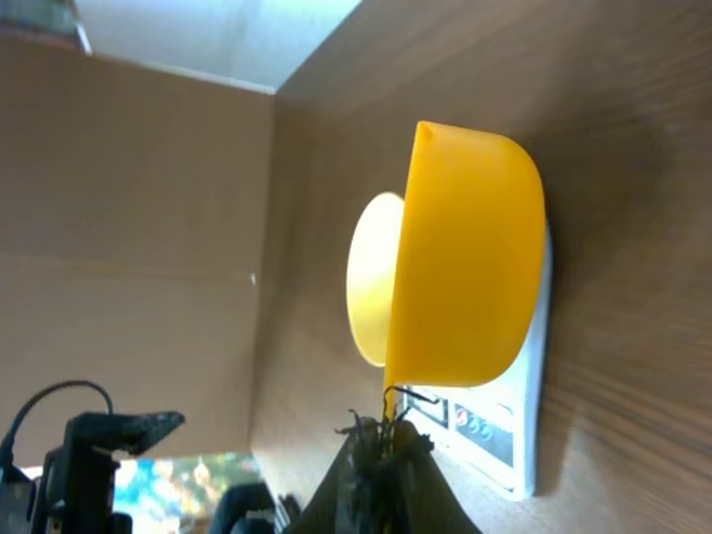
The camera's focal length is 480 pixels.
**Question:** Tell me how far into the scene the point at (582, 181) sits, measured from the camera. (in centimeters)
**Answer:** 28.1 centimeters.

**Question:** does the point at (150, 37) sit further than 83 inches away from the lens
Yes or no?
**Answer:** No.

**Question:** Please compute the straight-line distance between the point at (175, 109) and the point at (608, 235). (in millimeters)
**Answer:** 956 millimeters.

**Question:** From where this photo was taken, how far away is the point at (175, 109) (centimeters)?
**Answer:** 101.0 centimeters.

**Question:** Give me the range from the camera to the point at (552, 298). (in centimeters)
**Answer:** 29.6 centimeters.

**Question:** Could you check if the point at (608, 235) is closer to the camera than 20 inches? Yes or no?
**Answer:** Yes.

